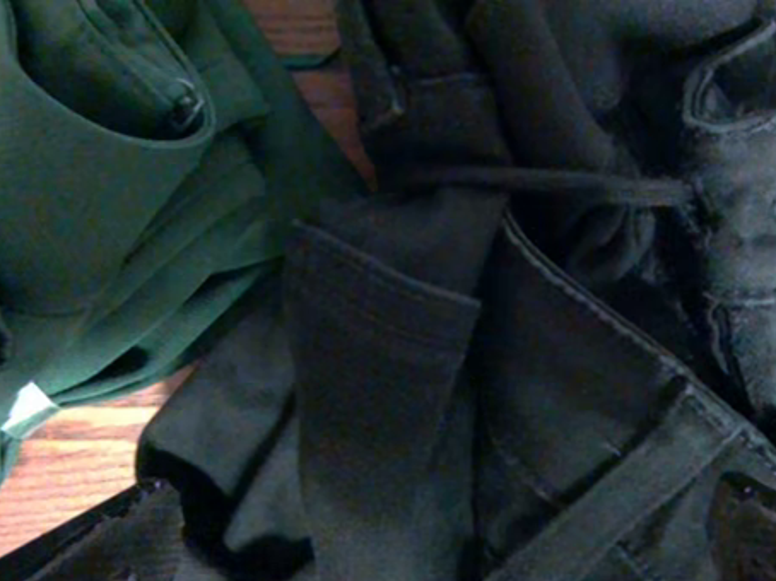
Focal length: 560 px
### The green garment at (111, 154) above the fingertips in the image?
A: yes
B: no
A

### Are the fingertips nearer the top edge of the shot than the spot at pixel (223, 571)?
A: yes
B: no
A

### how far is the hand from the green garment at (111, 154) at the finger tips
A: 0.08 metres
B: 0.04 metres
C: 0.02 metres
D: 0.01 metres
A

